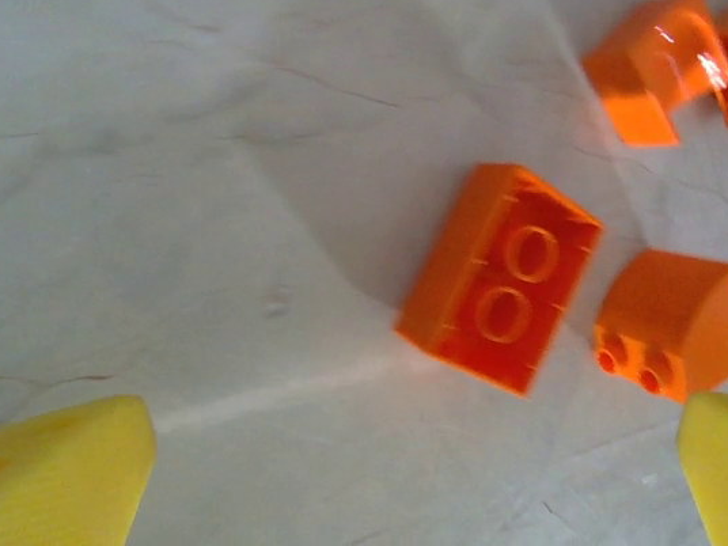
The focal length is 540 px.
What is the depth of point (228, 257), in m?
0.118
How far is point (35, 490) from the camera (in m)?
0.066
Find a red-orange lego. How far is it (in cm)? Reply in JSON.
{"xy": [499, 277], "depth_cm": 12.8}
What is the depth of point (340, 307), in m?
0.131
